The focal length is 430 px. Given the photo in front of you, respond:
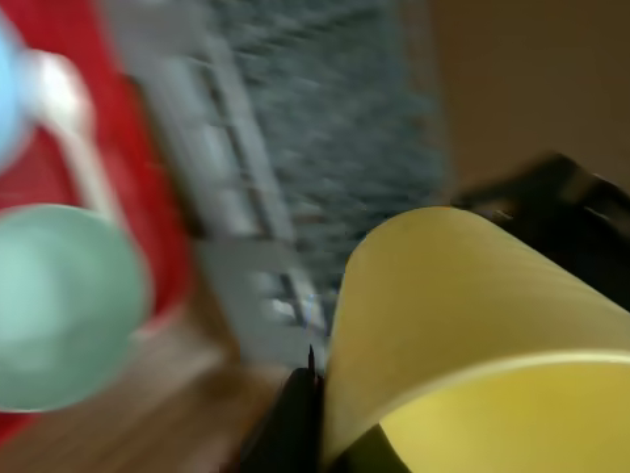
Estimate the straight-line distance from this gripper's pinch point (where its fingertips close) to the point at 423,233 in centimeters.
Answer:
4.5

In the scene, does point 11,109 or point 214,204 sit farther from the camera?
point 214,204

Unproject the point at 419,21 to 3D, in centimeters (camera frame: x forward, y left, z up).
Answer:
(68.0, -16.9, 34.6)

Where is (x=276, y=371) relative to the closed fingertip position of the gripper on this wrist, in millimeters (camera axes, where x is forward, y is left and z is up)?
(396, 46, -121)

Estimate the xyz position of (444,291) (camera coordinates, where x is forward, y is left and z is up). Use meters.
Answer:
(0.075, -0.023, -0.010)

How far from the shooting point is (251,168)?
334mm

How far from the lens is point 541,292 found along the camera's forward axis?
0.07 metres

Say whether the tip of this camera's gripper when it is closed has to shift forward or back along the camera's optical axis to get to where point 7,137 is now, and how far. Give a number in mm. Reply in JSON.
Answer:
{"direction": "forward", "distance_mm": 137}

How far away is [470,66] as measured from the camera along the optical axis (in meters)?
0.77

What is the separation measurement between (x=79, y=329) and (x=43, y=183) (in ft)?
0.33

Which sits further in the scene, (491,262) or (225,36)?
(225,36)

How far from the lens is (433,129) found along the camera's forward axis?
0.77 m

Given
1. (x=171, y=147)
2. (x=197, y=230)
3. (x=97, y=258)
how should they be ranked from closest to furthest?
1. (x=97, y=258)
2. (x=171, y=147)
3. (x=197, y=230)

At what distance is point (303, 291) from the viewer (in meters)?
0.37

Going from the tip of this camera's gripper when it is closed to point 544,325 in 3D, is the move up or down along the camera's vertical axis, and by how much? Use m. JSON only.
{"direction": "up", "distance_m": 0.022}

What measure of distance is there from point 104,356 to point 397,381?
0.902 ft

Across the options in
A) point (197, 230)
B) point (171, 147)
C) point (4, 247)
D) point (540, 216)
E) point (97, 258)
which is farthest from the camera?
point (197, 230)

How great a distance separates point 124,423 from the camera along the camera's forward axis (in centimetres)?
33.4

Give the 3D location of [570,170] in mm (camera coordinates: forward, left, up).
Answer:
(217, -133, 34)

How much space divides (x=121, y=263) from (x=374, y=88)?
48.2cm

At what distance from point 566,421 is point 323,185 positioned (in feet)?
1.50

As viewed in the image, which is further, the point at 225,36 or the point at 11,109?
the point at 225,36

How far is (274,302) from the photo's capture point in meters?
0.39

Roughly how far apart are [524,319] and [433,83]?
73.9 cm

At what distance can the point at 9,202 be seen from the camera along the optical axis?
0.888 feet

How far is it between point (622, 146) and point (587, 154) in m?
0.05

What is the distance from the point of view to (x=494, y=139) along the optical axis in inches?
31.65
